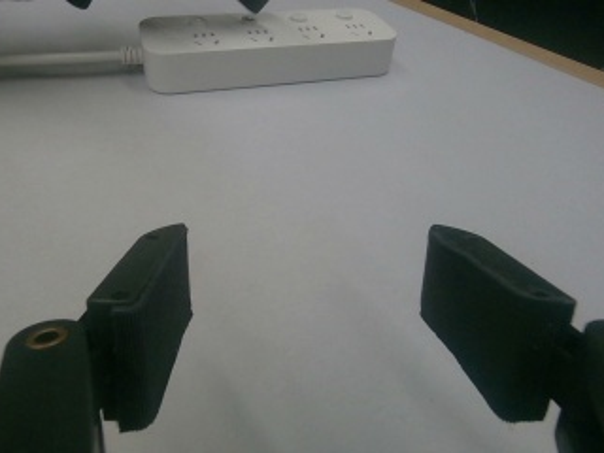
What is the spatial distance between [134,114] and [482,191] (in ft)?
0.76

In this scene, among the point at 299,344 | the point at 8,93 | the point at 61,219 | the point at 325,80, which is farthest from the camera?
the point at 325,80

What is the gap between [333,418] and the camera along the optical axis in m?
0.15

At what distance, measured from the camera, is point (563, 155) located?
30.4 centimetres

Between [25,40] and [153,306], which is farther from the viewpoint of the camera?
[25,40]

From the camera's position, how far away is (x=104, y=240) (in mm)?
194

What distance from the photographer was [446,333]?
98 millimetres

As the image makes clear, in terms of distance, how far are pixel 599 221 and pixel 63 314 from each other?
294mm

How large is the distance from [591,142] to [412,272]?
21.1 cm

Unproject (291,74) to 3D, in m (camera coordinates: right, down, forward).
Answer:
(-0.009, -0.119, 0.321)

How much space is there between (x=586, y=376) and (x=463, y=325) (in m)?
0.03

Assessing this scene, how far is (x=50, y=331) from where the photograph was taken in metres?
0.06

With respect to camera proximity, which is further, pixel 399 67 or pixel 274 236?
pixel 399 67

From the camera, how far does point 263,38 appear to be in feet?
1.01

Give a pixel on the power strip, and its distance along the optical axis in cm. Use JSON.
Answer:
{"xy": [268, 44], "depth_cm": 30.2}

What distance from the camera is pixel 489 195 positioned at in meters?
0.26

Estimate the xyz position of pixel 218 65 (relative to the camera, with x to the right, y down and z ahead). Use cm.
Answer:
(-6.1, -11.8, 29.4)

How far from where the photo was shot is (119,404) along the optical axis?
67 mm
